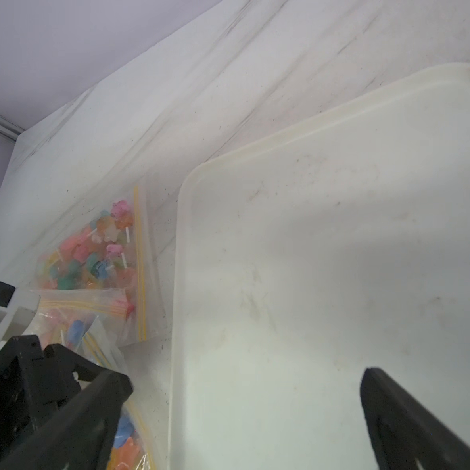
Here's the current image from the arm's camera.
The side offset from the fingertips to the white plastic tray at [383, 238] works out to 10 cm to the right.
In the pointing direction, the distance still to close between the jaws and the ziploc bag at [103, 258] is 21 cm.
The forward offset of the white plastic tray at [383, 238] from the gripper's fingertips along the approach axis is 11 cm.
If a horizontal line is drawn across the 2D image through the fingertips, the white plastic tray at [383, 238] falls above it.
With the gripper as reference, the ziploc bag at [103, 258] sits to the left.
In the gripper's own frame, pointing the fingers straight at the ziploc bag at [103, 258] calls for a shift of 16 cm to the left and 8 cm down.
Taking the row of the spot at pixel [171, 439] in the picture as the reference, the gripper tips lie above it.
